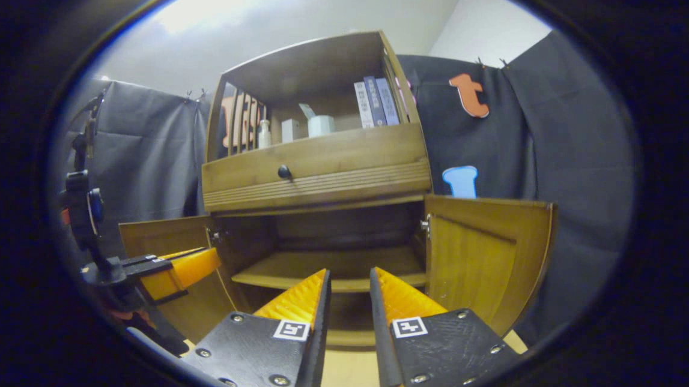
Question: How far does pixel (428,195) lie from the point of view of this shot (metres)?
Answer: 0.317 metres, roughly.

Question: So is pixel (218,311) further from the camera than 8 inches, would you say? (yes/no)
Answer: yes

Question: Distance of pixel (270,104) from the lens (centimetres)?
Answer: Its depth is about 74.2 centimetres.

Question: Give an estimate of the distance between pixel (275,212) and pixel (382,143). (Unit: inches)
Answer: Roughly 10.4 inches.

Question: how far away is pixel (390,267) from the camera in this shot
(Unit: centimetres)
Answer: Looks like 47.2 centimetres.

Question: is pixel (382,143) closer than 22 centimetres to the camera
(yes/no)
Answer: no

